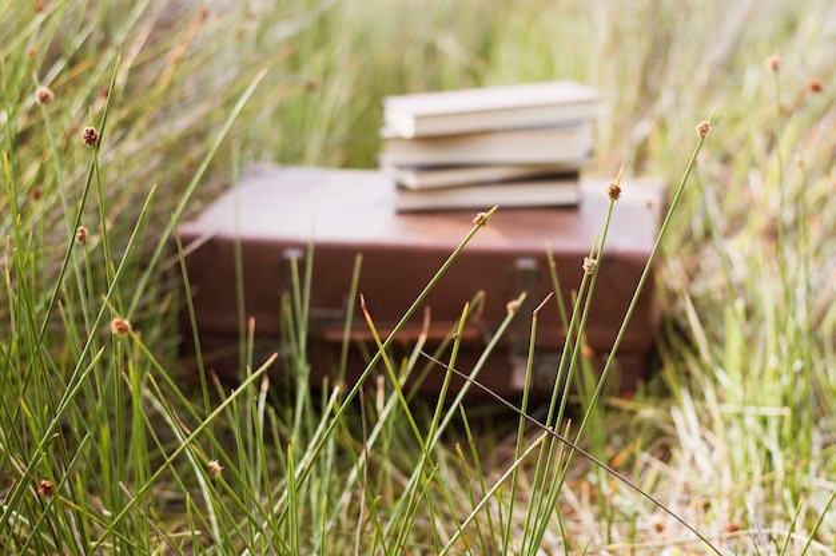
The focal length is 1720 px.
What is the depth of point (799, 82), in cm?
213.6
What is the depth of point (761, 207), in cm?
199.0
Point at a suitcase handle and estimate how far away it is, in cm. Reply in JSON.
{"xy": [406, 333], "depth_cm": 166.8}
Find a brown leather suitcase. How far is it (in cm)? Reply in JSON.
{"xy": [409, 269], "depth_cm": 166.7}
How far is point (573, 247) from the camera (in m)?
1.65
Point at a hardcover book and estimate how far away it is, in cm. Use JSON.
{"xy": [494, 146], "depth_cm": 172.8}
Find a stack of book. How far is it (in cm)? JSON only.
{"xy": [489, 146], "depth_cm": 172.8}
